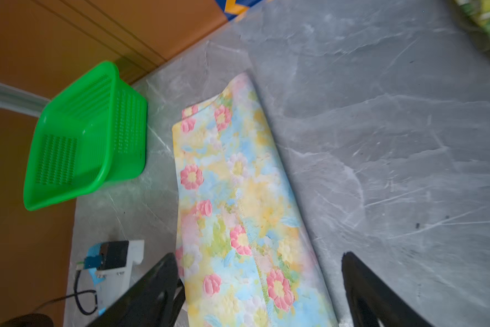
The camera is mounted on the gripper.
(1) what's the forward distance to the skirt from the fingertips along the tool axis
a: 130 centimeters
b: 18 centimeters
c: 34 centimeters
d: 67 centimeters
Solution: b
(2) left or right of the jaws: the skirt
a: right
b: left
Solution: b
